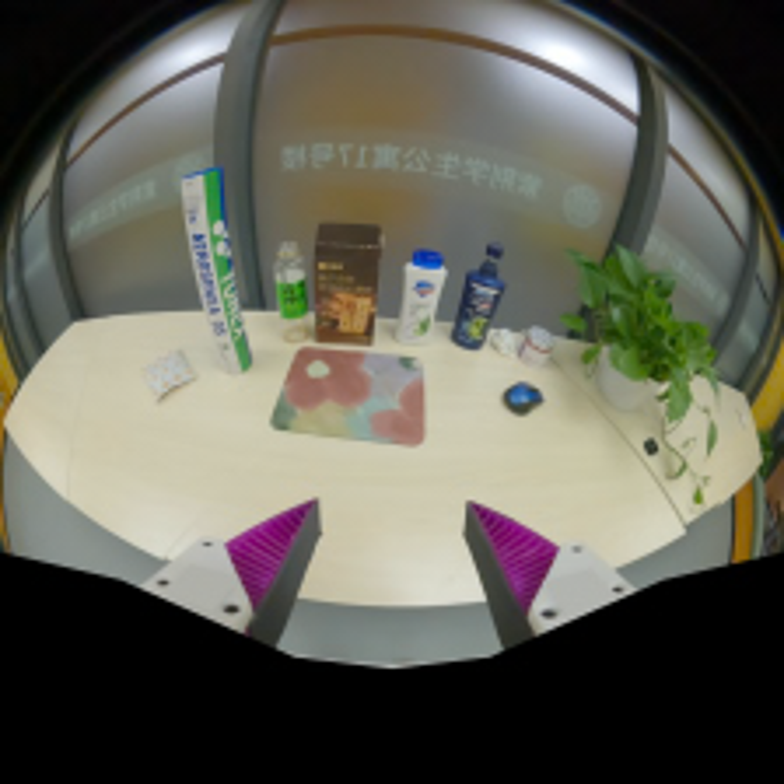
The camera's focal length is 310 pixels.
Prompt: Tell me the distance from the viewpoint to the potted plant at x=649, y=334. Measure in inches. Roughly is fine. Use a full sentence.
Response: The potted plant at x=649, y=334 appears at a camera distance of 18 inches.

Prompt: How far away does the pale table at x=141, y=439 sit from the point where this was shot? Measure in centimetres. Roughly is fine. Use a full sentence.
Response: Relative to the camera, the pale table at x=141, y=439 sits at a depth of 41 centimetres.

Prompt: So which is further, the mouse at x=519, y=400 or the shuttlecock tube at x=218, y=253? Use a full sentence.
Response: Given the mouse at x=519, y=400 and the shuttlecock tube at x=218, y=253, the farther one from the lens is the mouse.

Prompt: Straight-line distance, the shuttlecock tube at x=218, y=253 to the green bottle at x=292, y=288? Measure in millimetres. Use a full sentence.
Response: From the shuttlecock tube at x=218, y=253 to the green bottle at x=292, y=288 it is 174 millimetres.

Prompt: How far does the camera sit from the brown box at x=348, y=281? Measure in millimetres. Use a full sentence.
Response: The brown box at x=348, y=281 has a depth from the camera of 519 millimetres.

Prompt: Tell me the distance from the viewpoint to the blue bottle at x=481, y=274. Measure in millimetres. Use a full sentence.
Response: Seen from the camera, the blue bottle at x=481, y=274 lies at a depth of 546 millimetres.

